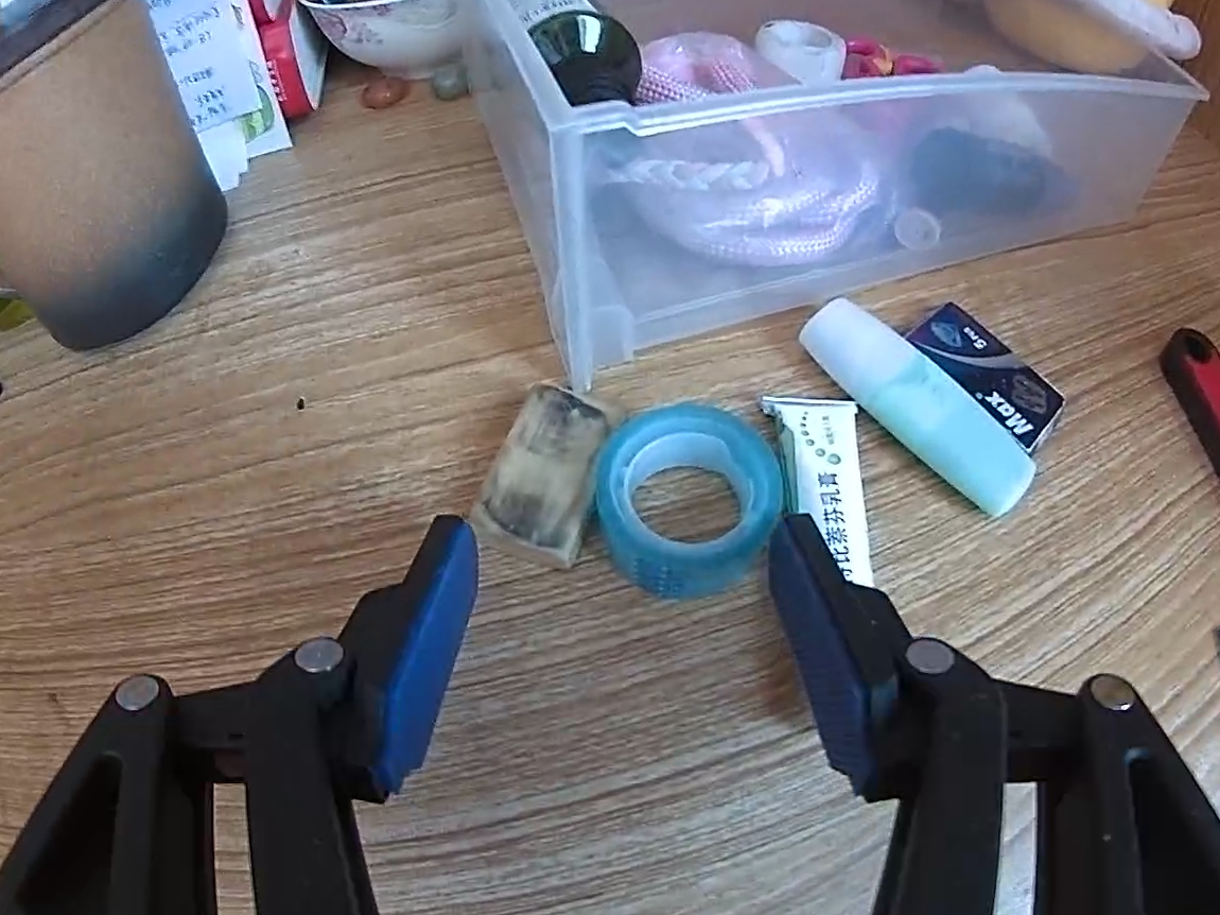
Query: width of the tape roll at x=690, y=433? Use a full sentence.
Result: The width of the tape roll at x=690, y=433 is 1.5 inches.
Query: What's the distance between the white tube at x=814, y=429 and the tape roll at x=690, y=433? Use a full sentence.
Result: The white tube at x=814, y=429 and the tape roll at x=690, y=433 are 1.2 inches apart.
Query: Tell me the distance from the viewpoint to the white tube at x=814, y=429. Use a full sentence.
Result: From where the picture was taken, the white tube at x=814, y=429 is about 5.8 inches away.
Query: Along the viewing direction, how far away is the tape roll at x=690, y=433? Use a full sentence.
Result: The camera is separated from the tape roll at x=690, y=433 by 5.6 inches.
